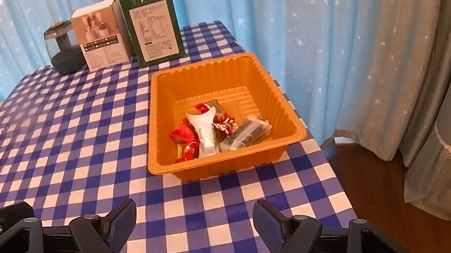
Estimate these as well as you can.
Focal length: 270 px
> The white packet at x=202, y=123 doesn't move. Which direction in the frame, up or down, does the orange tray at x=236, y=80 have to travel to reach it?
Down.
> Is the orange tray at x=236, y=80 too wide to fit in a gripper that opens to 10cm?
Yes.
